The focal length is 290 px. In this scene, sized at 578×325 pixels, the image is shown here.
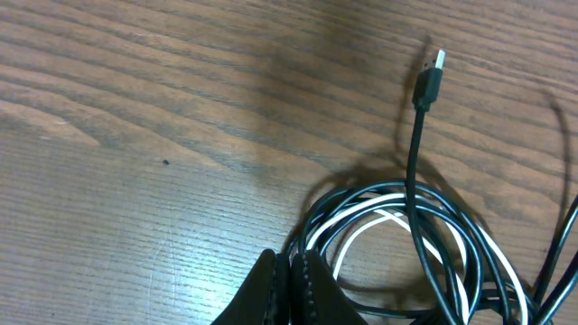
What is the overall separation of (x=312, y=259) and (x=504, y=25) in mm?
196

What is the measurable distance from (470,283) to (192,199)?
0.566ft

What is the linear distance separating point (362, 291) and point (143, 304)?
13.8 cm

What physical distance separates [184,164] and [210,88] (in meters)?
0.05

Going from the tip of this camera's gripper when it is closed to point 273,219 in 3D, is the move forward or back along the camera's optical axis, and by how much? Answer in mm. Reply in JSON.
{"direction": "forward", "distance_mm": 86}

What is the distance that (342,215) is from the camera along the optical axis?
0.17 metres

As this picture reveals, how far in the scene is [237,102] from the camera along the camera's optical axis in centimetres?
17.6

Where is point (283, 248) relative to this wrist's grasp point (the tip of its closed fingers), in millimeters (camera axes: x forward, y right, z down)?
(87, -4, 20)

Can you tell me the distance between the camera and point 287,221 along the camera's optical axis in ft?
0.60

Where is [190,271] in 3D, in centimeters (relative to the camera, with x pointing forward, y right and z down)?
(18.0, -6.3, 6.7)

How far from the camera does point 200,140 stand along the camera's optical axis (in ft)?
0.58

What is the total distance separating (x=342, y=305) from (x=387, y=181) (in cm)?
11.8

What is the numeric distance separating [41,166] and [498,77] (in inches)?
11.23

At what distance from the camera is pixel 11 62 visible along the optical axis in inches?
6.63

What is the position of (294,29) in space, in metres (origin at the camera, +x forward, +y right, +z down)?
(0.175, 0.002, -0.080)

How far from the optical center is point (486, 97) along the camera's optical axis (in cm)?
18.4

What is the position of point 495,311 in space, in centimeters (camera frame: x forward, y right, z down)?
(19.2, 13.5, 9.9)

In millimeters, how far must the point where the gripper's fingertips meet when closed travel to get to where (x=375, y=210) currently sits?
87

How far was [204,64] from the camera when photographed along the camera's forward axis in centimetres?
17.4

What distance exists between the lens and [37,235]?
0.17 m

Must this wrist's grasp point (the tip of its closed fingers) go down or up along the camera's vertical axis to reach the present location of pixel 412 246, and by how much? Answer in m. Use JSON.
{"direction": "down", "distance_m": 0.020}

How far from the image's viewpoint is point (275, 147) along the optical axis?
17.9 centimetres
